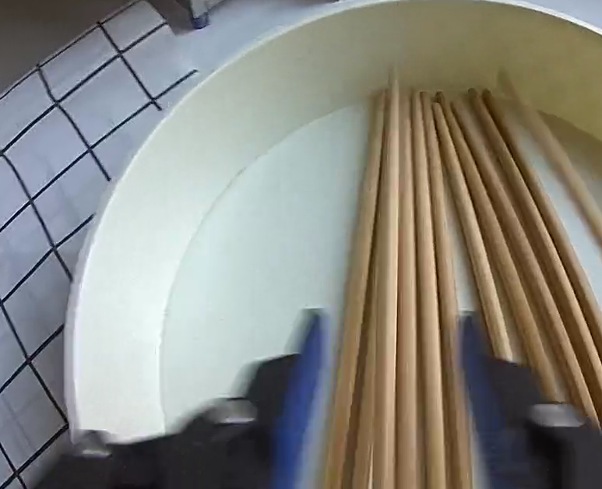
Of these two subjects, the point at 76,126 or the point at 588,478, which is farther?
the point at 76,126

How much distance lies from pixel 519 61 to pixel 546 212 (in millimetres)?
75

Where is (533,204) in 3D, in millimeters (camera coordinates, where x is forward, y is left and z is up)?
(195, -103, 17)

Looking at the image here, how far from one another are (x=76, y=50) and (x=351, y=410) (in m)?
0.247

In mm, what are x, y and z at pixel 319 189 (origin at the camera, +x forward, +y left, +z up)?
(209, -8, 24)

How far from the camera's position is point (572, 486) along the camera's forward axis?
58 mm

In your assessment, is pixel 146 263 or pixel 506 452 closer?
pixel 506 452

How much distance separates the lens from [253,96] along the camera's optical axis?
18.8 cm

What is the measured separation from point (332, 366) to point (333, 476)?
0.044 metres

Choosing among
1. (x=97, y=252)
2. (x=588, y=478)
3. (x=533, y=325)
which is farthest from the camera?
(x=533, y=325)

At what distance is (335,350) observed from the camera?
0.604 feet

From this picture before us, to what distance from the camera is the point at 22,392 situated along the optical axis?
0.688ft

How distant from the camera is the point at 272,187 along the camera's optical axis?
0.211 metres

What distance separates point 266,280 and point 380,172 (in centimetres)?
6.9

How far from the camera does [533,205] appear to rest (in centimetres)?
19.4

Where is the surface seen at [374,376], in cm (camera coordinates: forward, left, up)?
(17.7, -2.7, -5.1)

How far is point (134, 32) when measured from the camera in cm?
24.8

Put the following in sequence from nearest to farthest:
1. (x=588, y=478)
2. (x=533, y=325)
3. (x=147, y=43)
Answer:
(x=588, y=478) → (x=533, y=325) → (x=147, y=43)

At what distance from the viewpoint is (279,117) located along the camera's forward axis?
0.680 ft

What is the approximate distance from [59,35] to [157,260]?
0.234m

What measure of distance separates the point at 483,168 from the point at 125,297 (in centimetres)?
16.1

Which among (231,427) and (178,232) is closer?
(231,427)

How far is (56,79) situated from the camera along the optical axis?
0.243 meters
